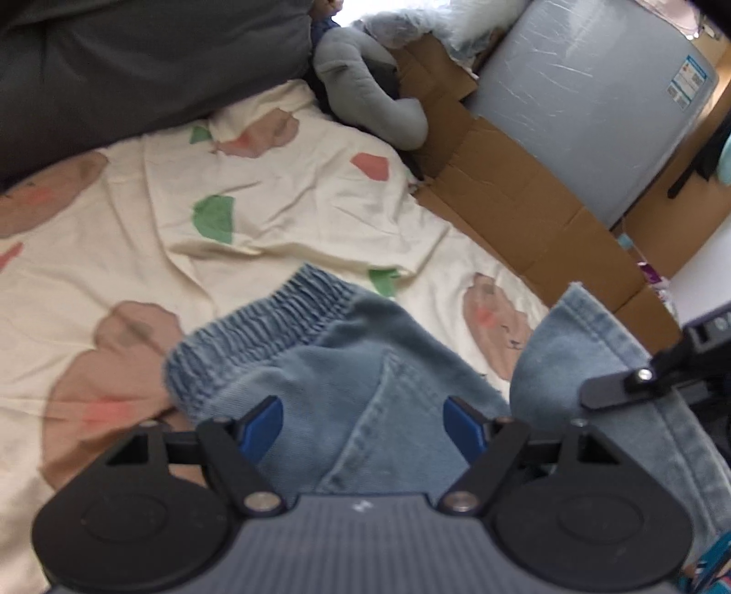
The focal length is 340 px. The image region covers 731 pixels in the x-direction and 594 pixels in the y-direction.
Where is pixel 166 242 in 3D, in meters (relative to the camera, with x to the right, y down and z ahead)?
(-0.167, -0.068, 0.249)

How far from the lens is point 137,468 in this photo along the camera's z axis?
0.060 m

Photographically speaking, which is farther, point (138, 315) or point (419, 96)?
point (419, 96)

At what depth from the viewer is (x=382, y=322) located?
260 millimetres

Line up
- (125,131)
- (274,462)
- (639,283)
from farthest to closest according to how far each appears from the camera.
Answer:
(639,283) → (125,131) → (274,462)

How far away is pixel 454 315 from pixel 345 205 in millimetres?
190

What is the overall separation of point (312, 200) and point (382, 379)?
24.6cm

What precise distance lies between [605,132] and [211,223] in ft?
2.235

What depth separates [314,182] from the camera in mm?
393

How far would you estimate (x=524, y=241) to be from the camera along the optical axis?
60.4cm

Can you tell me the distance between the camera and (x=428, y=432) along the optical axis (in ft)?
0.822

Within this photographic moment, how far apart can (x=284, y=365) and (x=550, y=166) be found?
632mm

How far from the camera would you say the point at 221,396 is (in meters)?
0.153

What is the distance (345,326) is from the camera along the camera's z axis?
0.769 ft

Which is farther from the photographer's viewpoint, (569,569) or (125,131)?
(125,131)

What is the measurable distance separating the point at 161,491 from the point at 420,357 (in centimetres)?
23.8

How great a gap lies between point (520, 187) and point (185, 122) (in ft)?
1.946

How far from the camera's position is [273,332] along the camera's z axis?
0.200 meters

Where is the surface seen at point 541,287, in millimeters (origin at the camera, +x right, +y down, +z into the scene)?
(364, -70, 612)

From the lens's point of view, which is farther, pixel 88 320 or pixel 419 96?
pixel 419 96

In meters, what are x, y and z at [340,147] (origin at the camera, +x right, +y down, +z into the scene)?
(-0.029, -0.249, 0.435)

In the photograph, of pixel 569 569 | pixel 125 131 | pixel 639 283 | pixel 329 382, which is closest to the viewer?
pixel 569 569

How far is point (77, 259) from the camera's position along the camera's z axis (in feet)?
0.674
